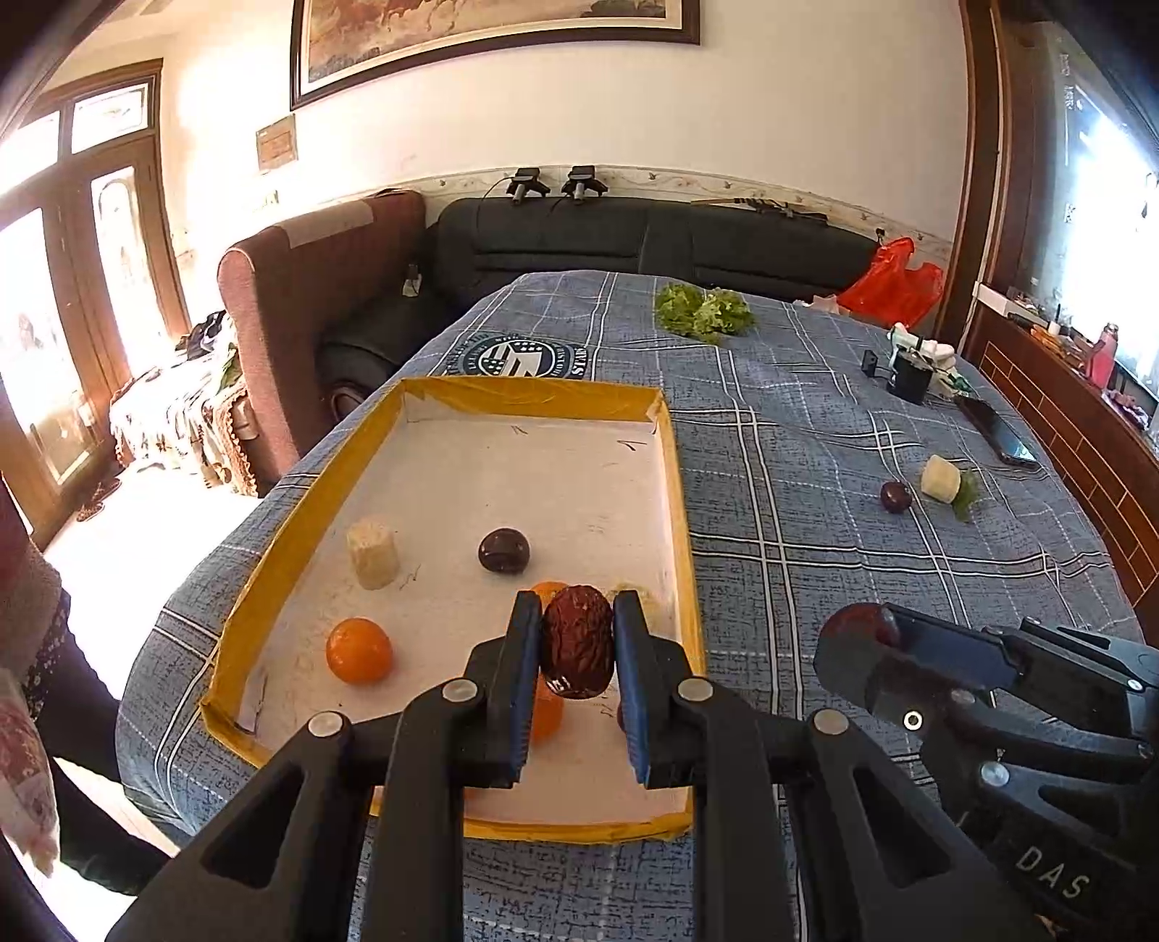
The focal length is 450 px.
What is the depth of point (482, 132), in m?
1.348
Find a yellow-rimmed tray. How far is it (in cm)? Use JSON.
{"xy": [521, 395], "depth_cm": 36.4}
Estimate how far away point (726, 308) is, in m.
0.543
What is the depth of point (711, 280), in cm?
136.1
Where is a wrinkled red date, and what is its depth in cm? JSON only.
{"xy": [577, 641], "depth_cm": 10.5}
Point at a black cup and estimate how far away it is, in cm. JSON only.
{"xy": [909, 373], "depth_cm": 42.5}
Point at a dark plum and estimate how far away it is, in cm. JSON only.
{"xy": [503, 551], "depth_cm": 24.3}
